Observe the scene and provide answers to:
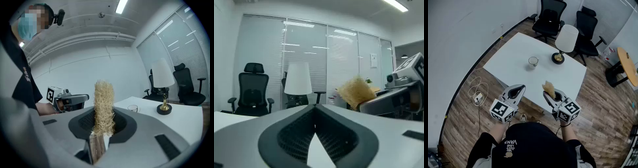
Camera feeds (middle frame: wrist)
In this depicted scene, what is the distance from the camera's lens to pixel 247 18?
1662 millimetres

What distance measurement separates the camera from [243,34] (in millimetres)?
1709

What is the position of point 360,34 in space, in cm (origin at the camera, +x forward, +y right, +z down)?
(282.8, 137.4, -154.5)

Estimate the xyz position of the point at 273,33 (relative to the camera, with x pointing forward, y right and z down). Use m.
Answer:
(1.953, -1.077, -1.148)

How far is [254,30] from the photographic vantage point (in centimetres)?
178.6

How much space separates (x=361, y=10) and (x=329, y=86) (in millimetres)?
2926

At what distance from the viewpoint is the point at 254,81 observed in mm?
1573

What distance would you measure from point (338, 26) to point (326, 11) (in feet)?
1.91

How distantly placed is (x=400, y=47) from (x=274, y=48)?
16.267 feet

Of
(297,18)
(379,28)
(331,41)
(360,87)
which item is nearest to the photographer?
(360,87)

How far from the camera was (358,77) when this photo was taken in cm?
18.1

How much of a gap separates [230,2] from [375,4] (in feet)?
14.94

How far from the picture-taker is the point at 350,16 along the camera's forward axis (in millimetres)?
2631

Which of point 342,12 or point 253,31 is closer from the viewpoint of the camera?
point 253,31

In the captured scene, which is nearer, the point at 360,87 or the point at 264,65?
the point at 360,87

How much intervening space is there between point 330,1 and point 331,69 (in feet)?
6.85

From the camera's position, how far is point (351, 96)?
186 millimetres

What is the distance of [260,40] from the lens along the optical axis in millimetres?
1878

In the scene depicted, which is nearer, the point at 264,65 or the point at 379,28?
the point at 264,65

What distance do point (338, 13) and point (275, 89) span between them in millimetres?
2758

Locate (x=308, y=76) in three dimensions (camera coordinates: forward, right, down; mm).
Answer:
(557, -60, -41)

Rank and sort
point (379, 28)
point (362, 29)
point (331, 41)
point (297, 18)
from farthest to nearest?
point (379, 28) > point (362, 29) > point (331, 41) > point (297, 18)

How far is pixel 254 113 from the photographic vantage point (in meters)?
1.37
